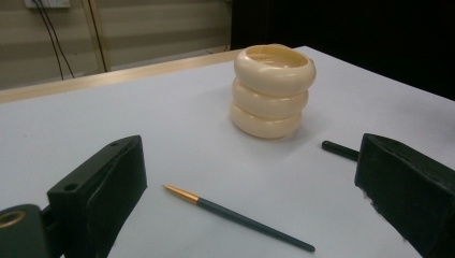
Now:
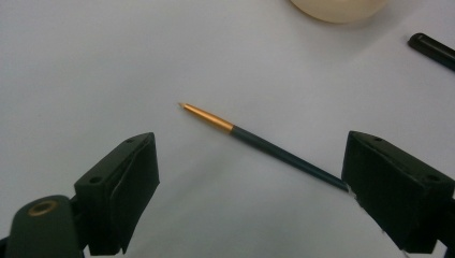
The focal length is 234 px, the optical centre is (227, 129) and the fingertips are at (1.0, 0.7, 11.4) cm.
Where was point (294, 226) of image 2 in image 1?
out of view
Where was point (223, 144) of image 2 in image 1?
[193, 212]
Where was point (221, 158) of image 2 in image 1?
[193, 223]
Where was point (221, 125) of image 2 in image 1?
[190, 197]
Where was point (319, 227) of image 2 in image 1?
out of view
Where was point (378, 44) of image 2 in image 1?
[301, 149]
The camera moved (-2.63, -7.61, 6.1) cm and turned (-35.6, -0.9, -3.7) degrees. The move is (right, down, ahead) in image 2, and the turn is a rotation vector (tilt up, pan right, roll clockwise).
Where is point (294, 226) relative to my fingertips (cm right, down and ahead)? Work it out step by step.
In image 1: out of view, so can't triangulate
Estimated depth: about 14.9 cm
Right of the camera = (x - centre x) * depth / focal length = (294 - 227) * 14.9 / 234 = 4.3 cm
Down from the camera = (y - centre y) * depth / focal length = (226 - 129) * 14.9 / 234 = 6.2 cm
From the fingertips = (right, down, depth) - fingertips = (4.3, 6.2, 14.9) - (1.0, 0.7, 11.4) = (3.3, 5.5, 3.5) cm
Between the fingers? no
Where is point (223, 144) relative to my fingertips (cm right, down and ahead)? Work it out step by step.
In image 1: (193, 212)
Lens distortion: small
With the camera's turn undone = (193, 212) rotated by (35.6, 0.9, 3.7) degrees = (197, 59)
Parallax in y = 59 - 144 = -85 px
Pixels from centre = 59 - 129 = -70 px
Depth = (focal length * move down - pixels from centre * move ahead) / parallax = (234 * (-7.61) - (-70) * 6.1) / (-85) = (-1780.74 - (-427)) / (-85) = -1353.74 / (-85) = 15.9 cm
Right of the camera = (x - centre x) * depth / focal length = (223 - 227) * 15.9 / 234 = -0.3 cm
Down from the camera = (y - centre y) * depth / focal length = (144 - 129) * 15.9 / 234 = 1.0 cm
From the fingertips = (right, down, depth) - fingertips = (-0.3, 1.0, 15.9) - (1.0, 0.7, 11.4) = (-1.3, 0.3, 4.5) cm
Between the fingers? no
